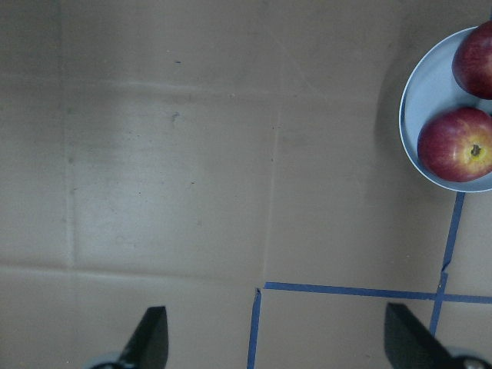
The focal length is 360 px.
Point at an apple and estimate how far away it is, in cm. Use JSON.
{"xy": [455, 140], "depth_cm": 35.5}
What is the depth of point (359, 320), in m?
0.474
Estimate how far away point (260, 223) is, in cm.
44.6
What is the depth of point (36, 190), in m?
0.438
